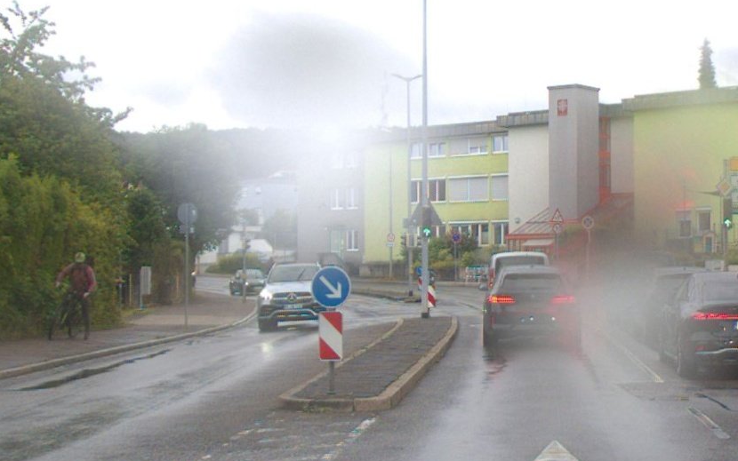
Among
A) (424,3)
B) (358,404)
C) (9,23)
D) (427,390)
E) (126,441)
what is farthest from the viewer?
(9,23)

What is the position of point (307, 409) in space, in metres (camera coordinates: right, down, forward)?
(-0.65, 1.81, 15.34)

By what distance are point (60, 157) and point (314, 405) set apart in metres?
27.2

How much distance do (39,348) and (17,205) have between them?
4.35 metres

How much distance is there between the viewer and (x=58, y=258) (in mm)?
33711

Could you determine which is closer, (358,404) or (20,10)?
(358,404)

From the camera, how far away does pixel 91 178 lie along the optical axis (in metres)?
42.0

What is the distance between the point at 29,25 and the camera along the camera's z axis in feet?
194

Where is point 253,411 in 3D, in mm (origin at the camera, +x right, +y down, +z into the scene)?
(-1185, 1816, 15276)

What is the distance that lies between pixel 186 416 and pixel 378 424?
266 cm

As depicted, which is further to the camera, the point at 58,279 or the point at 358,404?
the point at 58,279

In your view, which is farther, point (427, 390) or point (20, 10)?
point (20, 10)

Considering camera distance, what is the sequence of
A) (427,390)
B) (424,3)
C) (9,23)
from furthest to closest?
(9,23)
(424,3)
(427,390)

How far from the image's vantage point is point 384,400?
50.1 feet

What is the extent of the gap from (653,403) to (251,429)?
4.67 metres

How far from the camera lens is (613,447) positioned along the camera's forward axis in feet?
38.6

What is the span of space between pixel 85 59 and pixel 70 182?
20.0 metres

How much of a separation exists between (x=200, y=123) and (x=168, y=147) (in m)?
2.60

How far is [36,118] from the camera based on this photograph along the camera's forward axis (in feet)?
136

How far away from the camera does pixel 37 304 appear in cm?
3232

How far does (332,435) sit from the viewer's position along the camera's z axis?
12.6 metres

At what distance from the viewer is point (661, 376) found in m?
19.3

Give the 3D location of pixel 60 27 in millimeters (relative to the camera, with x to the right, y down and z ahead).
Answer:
(-12096, -7679, 59118)
